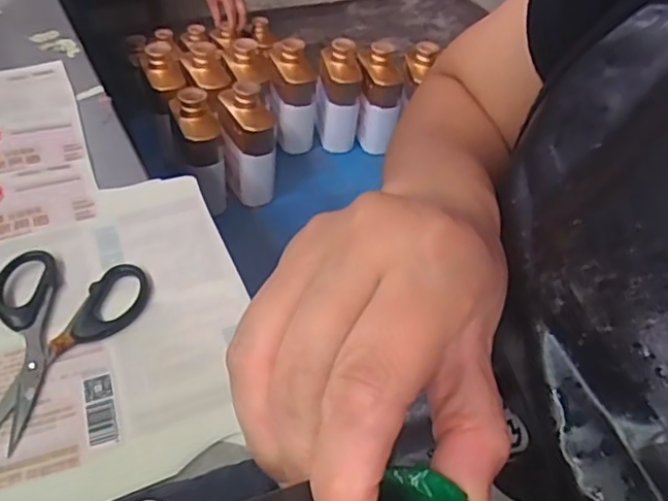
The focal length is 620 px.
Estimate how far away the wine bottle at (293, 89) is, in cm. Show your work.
Endpoints: (291, 37), (298, 154)
Actual size ≈ 20.0 cm
Size in the image = √((298 − 291)² + (154 − 37)²) = 117 px
Depth = focal length × actual size / size in the image = 620 × 20.0 / 117 = 106.0 cm
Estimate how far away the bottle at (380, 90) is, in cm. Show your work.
Endpoints: (380, 40), (380, 155)
Actual size ≈ 20.0 cm
Size in the image = 155 − 40 = 115 px
Depth = focal length × actual size / size in the image = 620 × 20.0 / 115 = 107.8 cm
